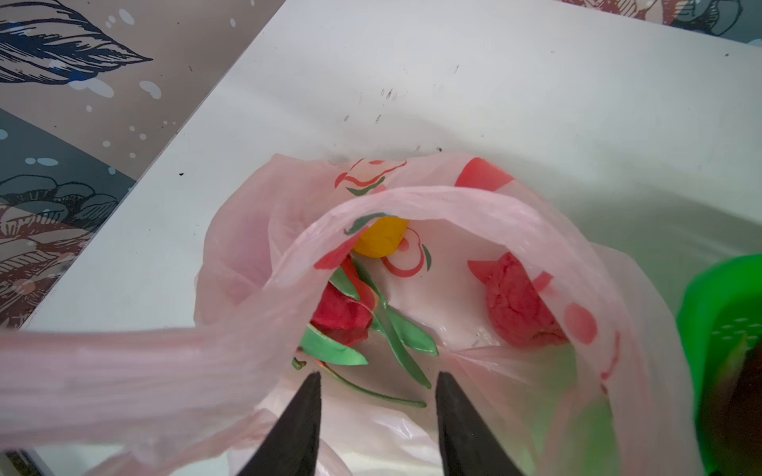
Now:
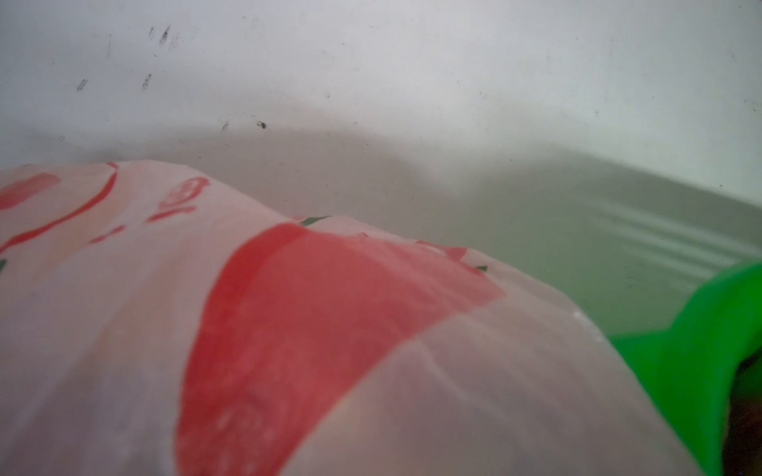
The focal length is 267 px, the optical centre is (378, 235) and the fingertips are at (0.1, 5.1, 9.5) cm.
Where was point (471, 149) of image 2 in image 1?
[581, 180]
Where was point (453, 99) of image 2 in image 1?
[572, 146]
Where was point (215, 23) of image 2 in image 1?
[418, 88]
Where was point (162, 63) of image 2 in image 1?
[387, 109]
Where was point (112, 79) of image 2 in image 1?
[360, 116]
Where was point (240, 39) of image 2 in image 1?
[431, 98]
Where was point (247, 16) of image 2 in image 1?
[436, 84]
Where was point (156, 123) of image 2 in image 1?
[381, 142]
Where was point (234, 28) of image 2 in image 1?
[428, 91]
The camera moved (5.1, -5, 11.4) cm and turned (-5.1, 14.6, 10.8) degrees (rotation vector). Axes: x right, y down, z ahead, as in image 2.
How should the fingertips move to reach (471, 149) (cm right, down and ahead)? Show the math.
Same point in image 1: (581, 180)
Lens distortion: small
Corrected for the turn = (581, 180) rotated by (5.1, -14.6, -10.8) degrees = (480, 137)
Disparity in y = 137 - 149 = -12 px
Pixels from centre = 137 - 235 = -98 px
Depth = (focal length × move down - pixels from centre × move ahead) / disparity = (267 × (-5) - (-98) × 11.4) / (-12) = (-1335 - (-1117.2)) / (-12) = -217.8 / (-12) = 18.2 cm
Right of the camera ≈ 6.3 cm
Down from the camera ≈ -5.5 cm
From the fingertips = (right, down, depth) - fingertips = (6.3, -5.5, 18.2) - (0.1, 5.1, 9.5) = (6.2, -10.6, 8.7) cm
If I closed now, would that point be between the fingertips? no
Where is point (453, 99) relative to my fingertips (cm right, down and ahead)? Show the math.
Same point in image 1: (572, 146)
Lens distortion: small
Corrected for the turn = (572, 146) rotated by (5.1, -14.6, -10.8) degrees = (469, 106)
Disparity in x = 469 - 453 = 16 px
Pixels from centre = 469 - 378 = 91 px
Depth = (focal length × move right - pixels from centre × move ahead) / disparity = (267 × 5.1 - 91 × 11.4) / 16 = (1361.7 - 1037.4) / 16 = 324.3 / 16 = 20.3 cm
Right of the camera ≈ 5.7 cm
Down from the camera ≈ -9.6 cm
From the fingertips = (right, down, depth) - fingertips = (5.7, -9.6, 20.3) - (0.1, 5.1, 9.5) = (5.6, -14.7, 10.8) cm
If I closed now, would that point be between the fingertips? no
